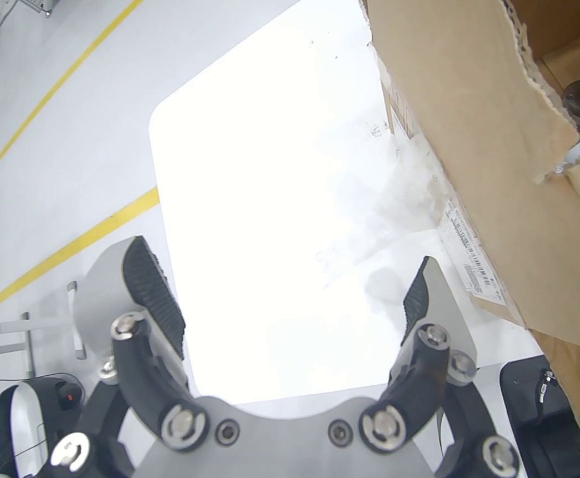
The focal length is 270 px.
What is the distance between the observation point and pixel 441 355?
7.5 centimetres

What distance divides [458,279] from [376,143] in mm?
200

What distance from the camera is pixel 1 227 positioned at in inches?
81.37

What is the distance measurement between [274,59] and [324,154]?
7.74 inches

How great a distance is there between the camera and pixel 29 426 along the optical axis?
1.15m

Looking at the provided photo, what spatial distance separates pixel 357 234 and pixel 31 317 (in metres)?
2.45

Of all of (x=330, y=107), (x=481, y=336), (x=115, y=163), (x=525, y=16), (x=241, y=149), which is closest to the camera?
(x=525, y=16)

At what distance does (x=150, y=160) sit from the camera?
4.582 ft

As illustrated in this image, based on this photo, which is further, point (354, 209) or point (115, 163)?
point (115, 163)

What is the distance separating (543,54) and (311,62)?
29.2 cm

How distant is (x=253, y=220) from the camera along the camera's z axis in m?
0.42

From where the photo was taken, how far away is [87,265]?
5.022 feet

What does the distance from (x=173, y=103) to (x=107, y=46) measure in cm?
184.1

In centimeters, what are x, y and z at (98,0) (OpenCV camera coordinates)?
(-143.0, -178.1, 181.5)

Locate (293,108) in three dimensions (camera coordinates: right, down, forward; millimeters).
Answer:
(6, -203, 413)

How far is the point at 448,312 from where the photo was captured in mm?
90

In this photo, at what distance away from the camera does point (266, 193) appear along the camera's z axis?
417mm

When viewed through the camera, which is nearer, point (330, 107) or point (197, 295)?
point (330, 107)

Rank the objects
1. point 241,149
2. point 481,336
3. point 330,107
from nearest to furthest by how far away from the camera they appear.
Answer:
point 481,336 < point 330,107 < point 241,149

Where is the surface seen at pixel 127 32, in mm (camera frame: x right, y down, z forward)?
(-1039, -1323, 1610)

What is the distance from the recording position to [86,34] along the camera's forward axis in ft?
5.96

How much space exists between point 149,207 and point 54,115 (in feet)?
4.52
